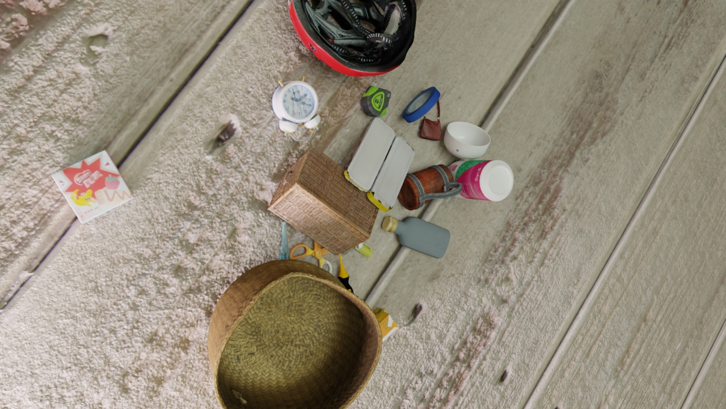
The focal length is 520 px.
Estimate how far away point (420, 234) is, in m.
1.161
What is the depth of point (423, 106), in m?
1.132
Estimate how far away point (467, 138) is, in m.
1.169
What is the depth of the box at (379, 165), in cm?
109.2
